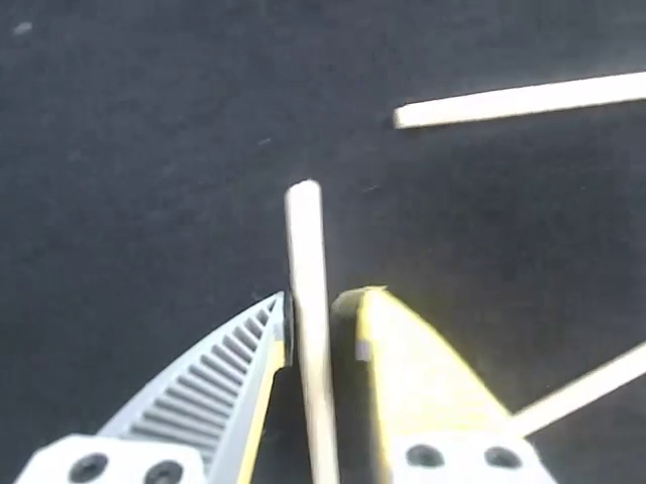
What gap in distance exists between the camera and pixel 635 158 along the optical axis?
13.6cm

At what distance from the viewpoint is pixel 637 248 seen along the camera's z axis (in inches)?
5.63
